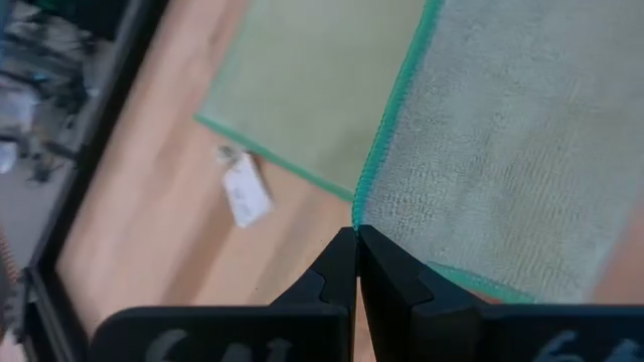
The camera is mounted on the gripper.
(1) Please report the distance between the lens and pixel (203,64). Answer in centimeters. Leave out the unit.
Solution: 30.1
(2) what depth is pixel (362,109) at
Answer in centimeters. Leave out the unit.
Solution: 20.9
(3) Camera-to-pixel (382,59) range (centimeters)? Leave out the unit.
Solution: 20.6
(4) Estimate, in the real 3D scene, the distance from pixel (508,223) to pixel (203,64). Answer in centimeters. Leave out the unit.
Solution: 28.0
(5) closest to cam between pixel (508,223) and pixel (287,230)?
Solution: pixel (508,223)
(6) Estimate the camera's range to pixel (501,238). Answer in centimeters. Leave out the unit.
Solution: 15.8
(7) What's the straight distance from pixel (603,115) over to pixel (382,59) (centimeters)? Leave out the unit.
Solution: 11.8
